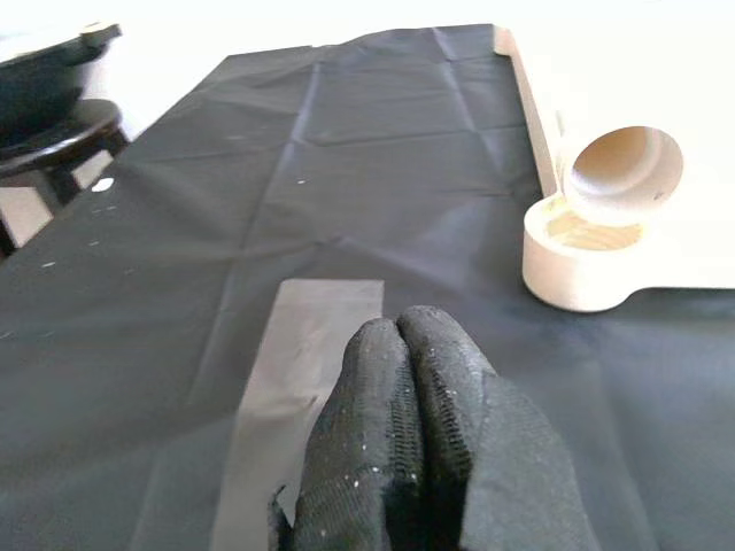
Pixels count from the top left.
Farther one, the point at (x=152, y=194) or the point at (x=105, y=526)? the point at (x=152, y=194)
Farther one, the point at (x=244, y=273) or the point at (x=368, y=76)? the point at (x=368, y=76)
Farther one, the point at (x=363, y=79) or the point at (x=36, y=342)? the point at (x=363, y=79)
